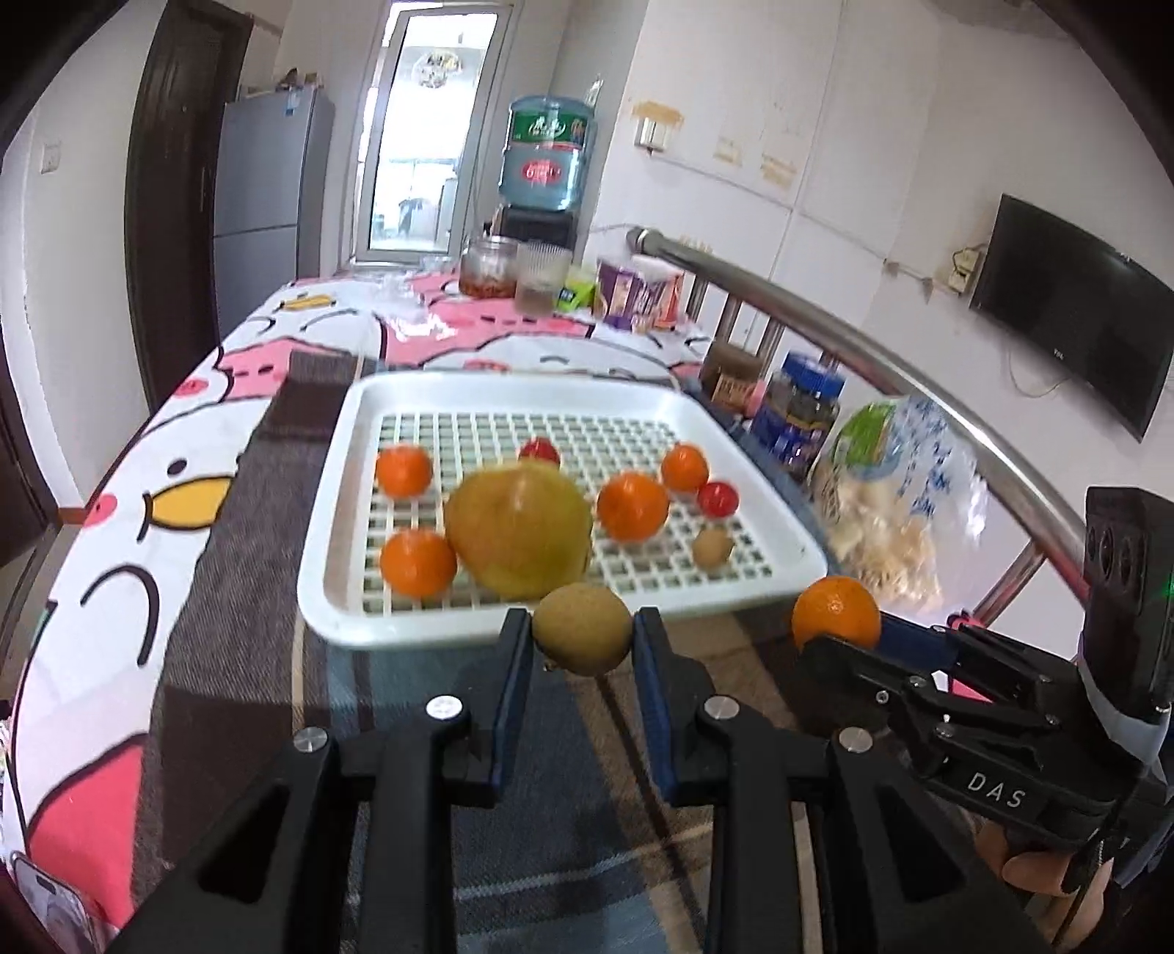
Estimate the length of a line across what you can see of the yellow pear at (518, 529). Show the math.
Physical size ≈ 6.5 cm
Edges: (459, 557), (583, 499)
Size in pixels = √((583 − 459)² + (557 − 499)²) = 137 px
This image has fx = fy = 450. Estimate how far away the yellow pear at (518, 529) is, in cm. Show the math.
Depth = focal length × physical size / size in pixels = 450 × 6.5 / 137 = 21.4 cm
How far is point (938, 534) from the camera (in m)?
0.270
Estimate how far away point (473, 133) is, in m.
2.053
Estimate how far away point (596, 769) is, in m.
0.181
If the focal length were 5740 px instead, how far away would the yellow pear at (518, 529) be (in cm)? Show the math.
Depth = focal length × physical size / size in pixels = 5740 × 6.5 / 137 = 272.3 cm
